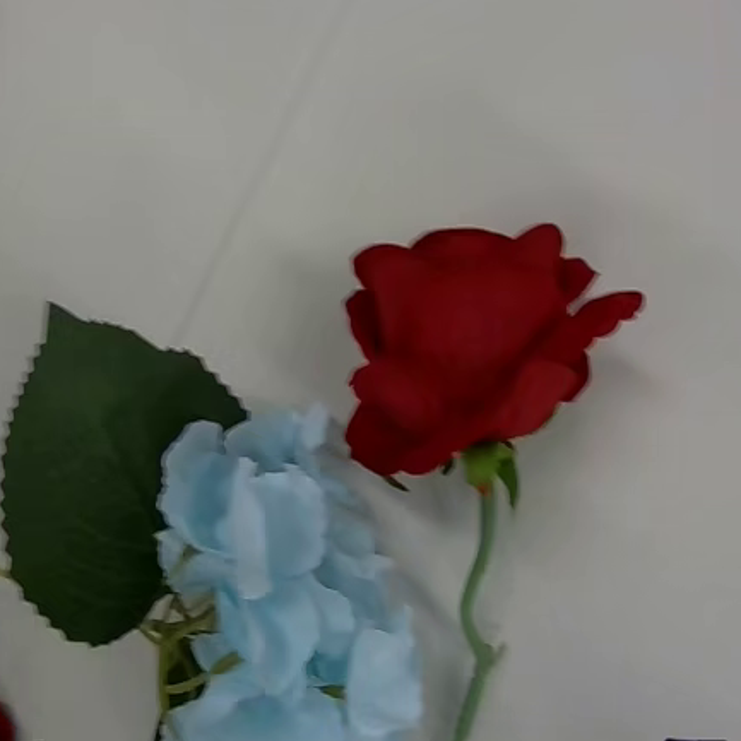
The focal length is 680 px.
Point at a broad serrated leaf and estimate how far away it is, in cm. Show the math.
Position in the image: (86, 445)
Edge pixels: (52, 623), (152, 346)
Size in pixels = sqrt((152 - 52)^2 + (623 - 346)^2) = 294 px
True size ≈ 8.8 cm
Depth = focal length * true size / size in pixels = 680 * 8.8 / 294 = 20.4 cm
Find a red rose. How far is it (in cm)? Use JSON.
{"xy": [449, 343], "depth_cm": 18.0}
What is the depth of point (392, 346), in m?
0.19
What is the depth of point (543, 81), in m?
0.22
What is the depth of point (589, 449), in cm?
23.2
